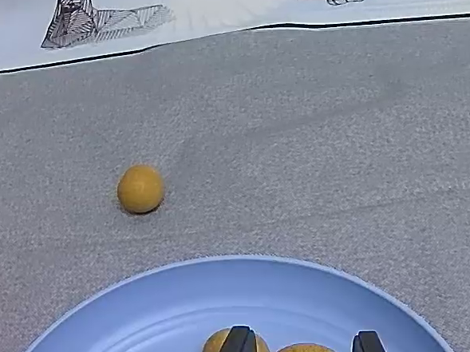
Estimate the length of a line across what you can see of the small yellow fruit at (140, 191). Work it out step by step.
Physical span ≈ 2.8 cm
Opposite edges: (140, 164), (140, 213)
Span in pixels = 213 − 164 = 49 px
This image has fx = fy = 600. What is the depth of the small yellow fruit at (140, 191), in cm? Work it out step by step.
Depth = focal length × physical span ÷ span in pixels = 600 × 2.8 ÷ 49 = 34.3 cm
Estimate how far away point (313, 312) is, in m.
0.263
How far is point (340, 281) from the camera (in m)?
0.258
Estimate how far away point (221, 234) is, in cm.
31.9
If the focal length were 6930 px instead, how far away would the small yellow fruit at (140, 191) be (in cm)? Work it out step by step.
Depth = focal length × physical span ÷ span in pixels = 6930 × 2.8 ÷ 49 = 396.0 cm
